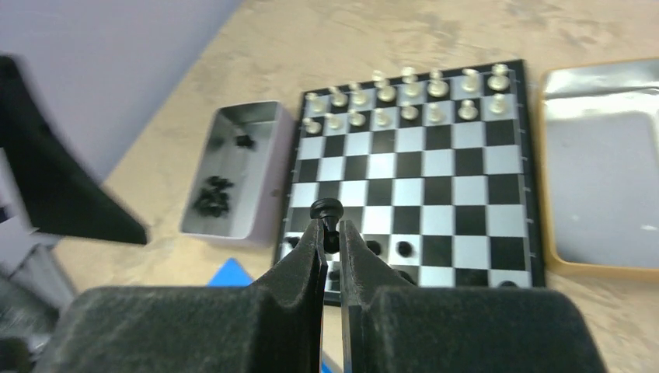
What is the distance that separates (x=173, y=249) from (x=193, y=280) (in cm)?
6.4

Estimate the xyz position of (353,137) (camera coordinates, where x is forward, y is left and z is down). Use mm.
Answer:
(419, -22, -68)

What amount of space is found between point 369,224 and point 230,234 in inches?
7.87

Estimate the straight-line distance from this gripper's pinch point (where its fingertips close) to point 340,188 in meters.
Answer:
0.250

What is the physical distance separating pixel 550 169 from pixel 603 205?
5.5 centimetres

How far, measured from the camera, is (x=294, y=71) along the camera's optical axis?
52.5 cm

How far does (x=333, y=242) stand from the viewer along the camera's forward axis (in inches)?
4.45

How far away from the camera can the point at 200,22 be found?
0.641 m

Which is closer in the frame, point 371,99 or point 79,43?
point 371,99

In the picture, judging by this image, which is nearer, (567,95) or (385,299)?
(385,299)

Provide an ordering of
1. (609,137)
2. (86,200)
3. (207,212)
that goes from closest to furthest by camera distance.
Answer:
1. (86,200)
2. (609,137)
3. (207,212)

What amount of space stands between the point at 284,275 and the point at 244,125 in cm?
46.7

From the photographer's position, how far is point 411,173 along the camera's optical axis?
0.373 m

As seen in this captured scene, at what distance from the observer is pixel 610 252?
0.292 meters

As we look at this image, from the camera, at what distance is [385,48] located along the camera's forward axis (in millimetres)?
475

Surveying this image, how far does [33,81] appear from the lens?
1.625 ft

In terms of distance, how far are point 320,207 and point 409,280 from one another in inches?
8.30

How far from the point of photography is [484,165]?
1.138 feet

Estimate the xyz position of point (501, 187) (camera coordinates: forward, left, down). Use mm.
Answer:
(333, -164, -4)

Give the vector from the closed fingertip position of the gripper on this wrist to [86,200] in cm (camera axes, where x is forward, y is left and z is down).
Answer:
(3.9, 13.9, -1.0)

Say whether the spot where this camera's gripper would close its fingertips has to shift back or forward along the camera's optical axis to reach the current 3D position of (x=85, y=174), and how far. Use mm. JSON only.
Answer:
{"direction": "forward", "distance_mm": 39}

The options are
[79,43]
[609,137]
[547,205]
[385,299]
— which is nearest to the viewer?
[385,299]

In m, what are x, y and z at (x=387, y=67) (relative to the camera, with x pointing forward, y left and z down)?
(0.461, -0.071, -0.170)

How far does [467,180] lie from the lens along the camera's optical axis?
0.348 metres

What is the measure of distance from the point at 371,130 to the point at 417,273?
0.585ft

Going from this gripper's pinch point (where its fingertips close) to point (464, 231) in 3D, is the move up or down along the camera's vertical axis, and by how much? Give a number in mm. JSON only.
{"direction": "down", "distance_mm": 24}
